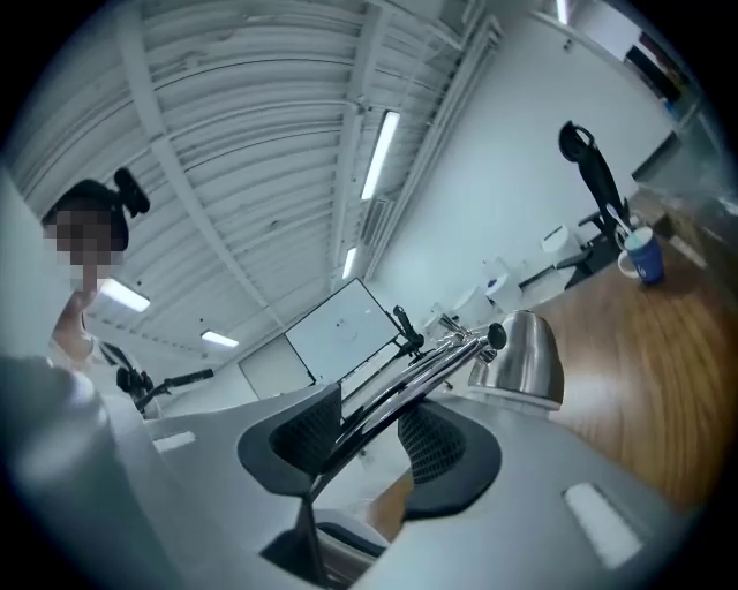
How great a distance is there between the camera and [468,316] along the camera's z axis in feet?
8.078

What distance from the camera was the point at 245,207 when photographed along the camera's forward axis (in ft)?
4.863

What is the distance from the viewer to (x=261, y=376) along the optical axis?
3.725m

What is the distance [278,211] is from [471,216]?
2.632 meters

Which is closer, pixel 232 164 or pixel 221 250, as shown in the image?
pixel 232 164

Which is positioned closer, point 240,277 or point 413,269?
point 240,277

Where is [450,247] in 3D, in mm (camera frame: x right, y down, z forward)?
(1388, -900, 2792)

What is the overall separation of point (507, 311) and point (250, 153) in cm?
336.8

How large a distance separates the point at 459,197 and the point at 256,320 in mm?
4423

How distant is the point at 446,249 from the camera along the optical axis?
2863mm

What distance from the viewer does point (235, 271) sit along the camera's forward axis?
6.147 ft

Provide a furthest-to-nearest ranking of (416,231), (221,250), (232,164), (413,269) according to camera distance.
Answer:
(413,269) > (416,231) > (221,250) > (232,164)

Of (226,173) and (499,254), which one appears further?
(499,254)

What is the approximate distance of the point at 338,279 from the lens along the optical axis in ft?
13.484

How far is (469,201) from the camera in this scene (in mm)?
2139

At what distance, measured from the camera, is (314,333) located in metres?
1.955

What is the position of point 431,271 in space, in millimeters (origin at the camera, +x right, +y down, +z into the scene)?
(1249, -563, 3381)

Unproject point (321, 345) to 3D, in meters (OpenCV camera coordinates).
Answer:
(-0.556, 0.525, 1.929)

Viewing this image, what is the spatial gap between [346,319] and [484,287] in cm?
226.5

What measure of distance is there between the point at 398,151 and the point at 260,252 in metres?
2.393

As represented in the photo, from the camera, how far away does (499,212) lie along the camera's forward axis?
6.245 ft

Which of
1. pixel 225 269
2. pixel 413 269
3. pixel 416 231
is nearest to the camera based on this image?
pixel 225 269

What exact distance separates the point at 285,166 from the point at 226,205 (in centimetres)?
70.2
